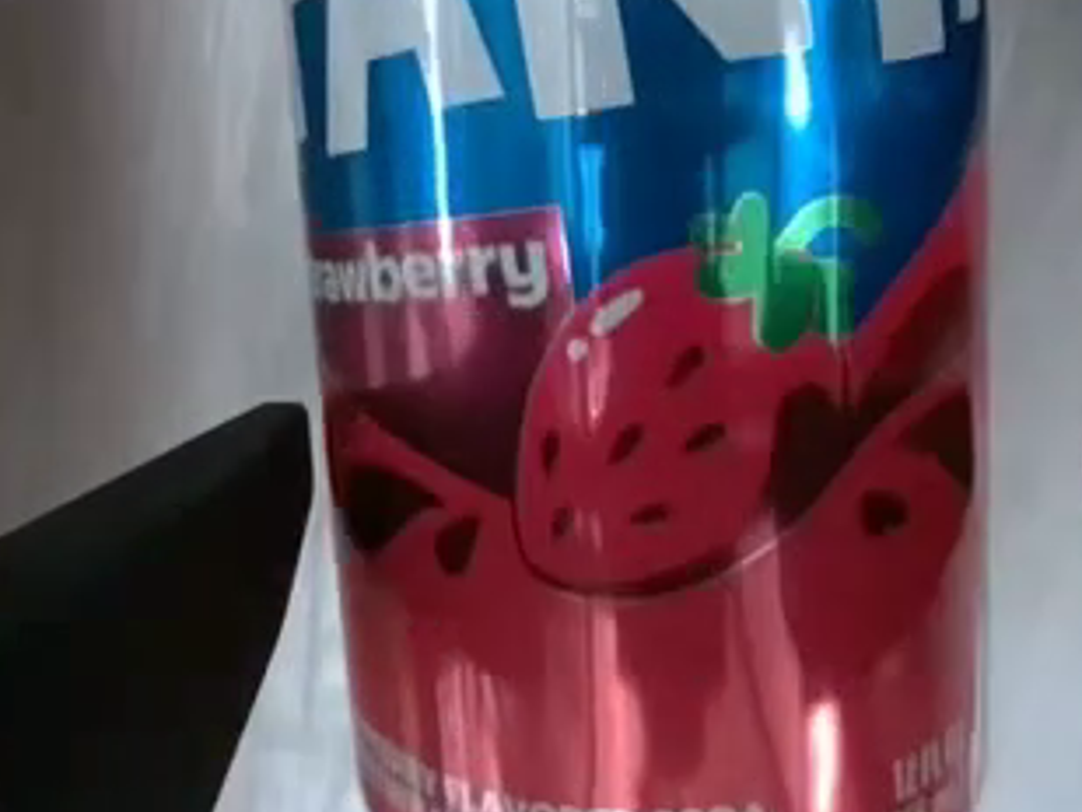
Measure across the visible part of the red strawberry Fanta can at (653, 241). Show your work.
True span ≈ 5.4 cm
Opposite edges: (309, 241), (982, 241)
Apparent span = 982 - 309 = 673 px
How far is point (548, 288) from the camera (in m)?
0.080
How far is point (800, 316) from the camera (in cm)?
8.0
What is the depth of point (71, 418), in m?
0.152
